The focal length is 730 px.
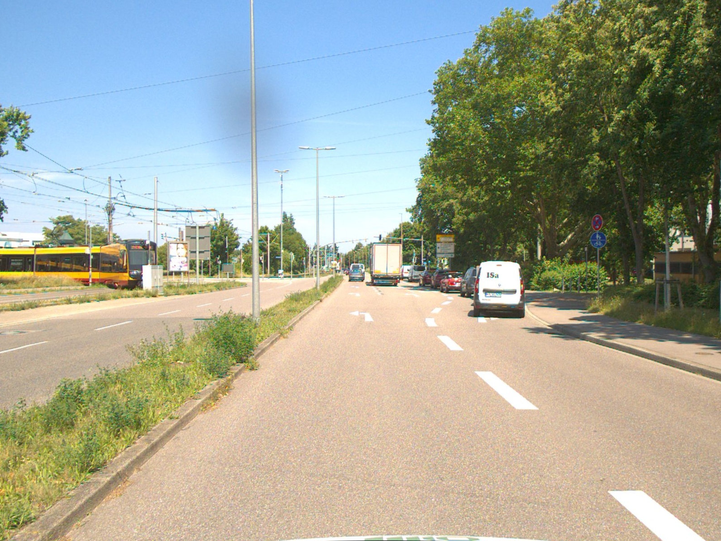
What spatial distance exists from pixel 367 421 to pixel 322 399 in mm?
1336

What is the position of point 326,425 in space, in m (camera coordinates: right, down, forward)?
(-0.34, 1.48, 7.28)

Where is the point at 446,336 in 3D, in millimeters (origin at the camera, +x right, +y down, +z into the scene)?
(2068, 1496, 17403)

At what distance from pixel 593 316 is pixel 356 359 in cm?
1372

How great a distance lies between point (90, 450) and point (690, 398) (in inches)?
277

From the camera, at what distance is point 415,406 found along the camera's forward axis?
27.2 ft

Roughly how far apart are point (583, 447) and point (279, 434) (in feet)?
9.06

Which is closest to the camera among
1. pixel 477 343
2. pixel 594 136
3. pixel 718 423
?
pixel 718 423

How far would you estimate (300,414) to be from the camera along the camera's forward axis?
7.80 m

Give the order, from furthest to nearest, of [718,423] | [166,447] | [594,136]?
[594,136]
[718,423]
[166,447]

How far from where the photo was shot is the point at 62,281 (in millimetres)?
59435

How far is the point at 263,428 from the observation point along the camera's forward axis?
23.3 feet

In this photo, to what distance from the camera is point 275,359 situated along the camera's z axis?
12478 millimetres

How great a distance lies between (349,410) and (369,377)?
7.99ft

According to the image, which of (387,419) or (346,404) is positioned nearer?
(387,419)

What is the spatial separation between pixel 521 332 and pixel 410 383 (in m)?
9.50

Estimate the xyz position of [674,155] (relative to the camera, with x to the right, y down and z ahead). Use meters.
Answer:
(8.55, -2.98, 19.54)

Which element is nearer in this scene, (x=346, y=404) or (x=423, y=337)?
(x=346, y=404)

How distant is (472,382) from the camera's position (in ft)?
33.4

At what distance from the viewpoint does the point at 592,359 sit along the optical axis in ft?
42.8

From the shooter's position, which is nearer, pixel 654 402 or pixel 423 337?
pixel 654 402

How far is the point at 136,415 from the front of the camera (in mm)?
6275

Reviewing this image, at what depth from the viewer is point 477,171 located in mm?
49903
